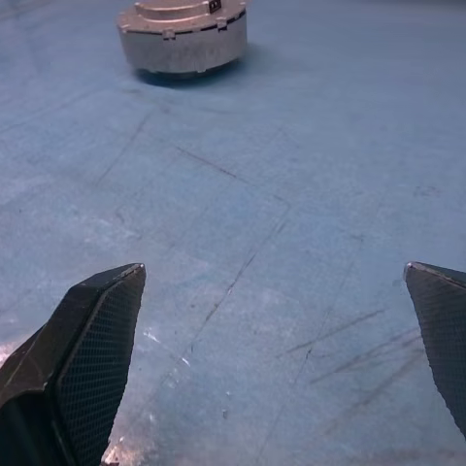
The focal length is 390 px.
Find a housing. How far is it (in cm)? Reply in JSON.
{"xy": [182, 38], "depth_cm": 25.9}
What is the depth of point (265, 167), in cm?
20.9
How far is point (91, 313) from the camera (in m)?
0.074
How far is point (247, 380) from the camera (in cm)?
12.3
